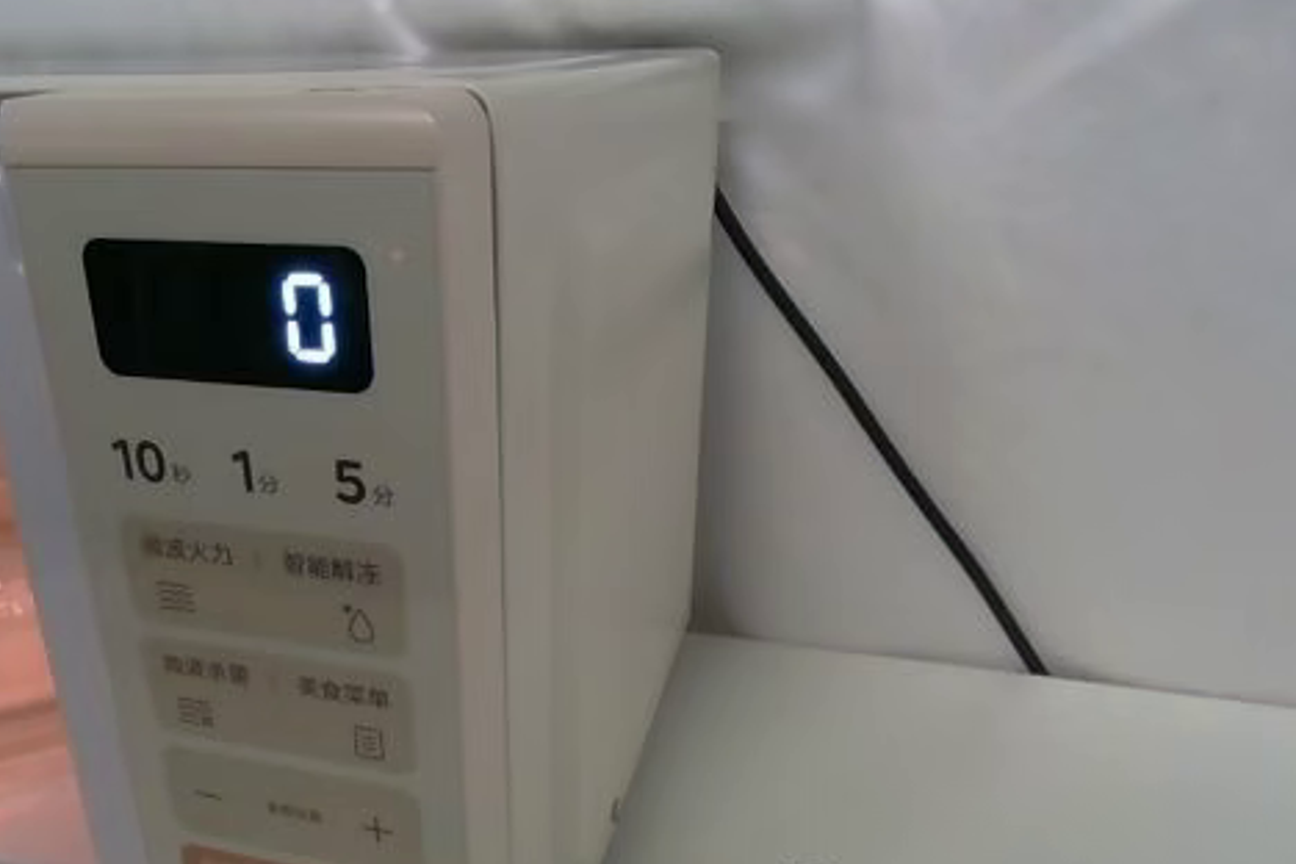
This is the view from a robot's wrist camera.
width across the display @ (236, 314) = 2.3 cm
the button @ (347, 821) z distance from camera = 22.2 cm
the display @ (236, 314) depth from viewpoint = 18.0 cm
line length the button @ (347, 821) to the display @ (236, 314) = 10.3 cm
